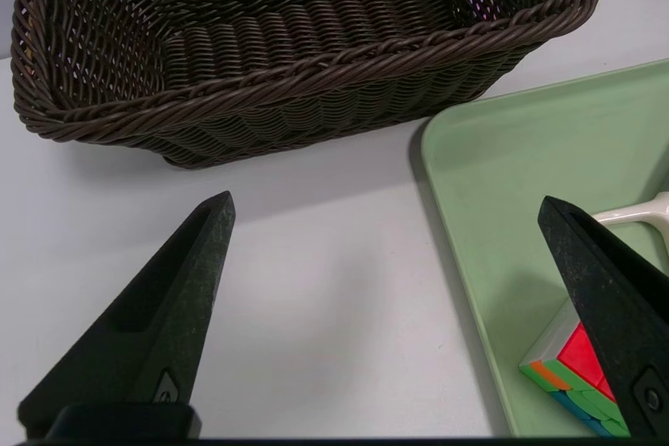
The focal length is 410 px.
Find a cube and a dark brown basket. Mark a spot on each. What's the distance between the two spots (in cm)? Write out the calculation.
Cube: at (561, 363), depth ≈ 16.9 cm
Dark brown basket: at (264, 89), depth ≈ 19.1 cm
Difference in the image plane ≈ 17.5 cm
Depth difference = 19.1 - 16.9 = 2.2 cm
Straight-line distance = √(difference in the image plane² + depth difference²) = √(17.5² + 2.2²) = 17.6 cm
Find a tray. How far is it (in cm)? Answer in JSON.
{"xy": [488, 159], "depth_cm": 27.5}
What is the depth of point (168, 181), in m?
0.29
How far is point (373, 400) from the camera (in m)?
0.22
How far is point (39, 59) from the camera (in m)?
0.21
